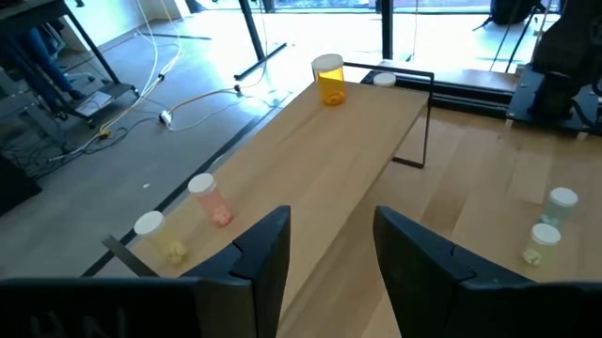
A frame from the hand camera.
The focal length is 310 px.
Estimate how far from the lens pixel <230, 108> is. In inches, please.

Its depth is about 107 inches.

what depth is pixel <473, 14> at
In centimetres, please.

The camera is 309 centimetres from pixel <473, 14>.

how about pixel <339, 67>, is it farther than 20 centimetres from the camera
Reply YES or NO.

YES

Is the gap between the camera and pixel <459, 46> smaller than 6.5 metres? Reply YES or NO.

YES

